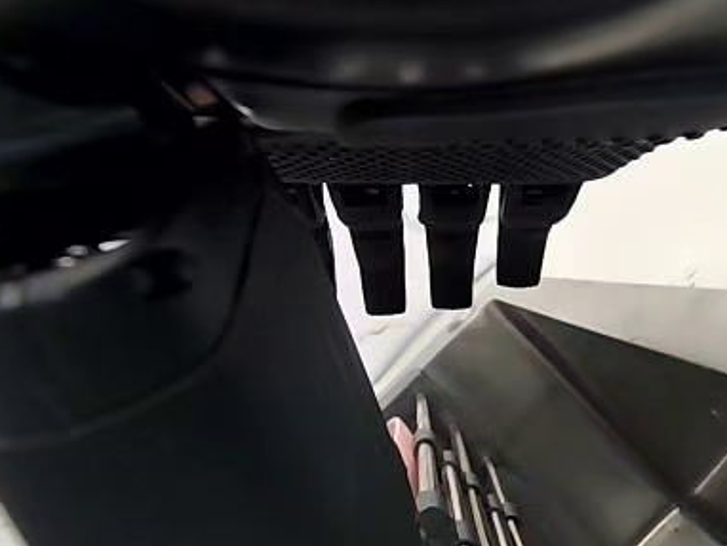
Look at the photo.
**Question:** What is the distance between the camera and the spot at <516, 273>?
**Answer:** Roughly 15.4 centimeters.

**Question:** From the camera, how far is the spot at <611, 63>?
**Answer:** The camera is 5.2 centimeters from the spot at <611, 63>.

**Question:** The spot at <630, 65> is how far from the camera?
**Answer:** 5.3 centimeters, roughly.

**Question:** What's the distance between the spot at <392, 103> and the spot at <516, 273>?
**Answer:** Straight line: 10.5 centimeters.

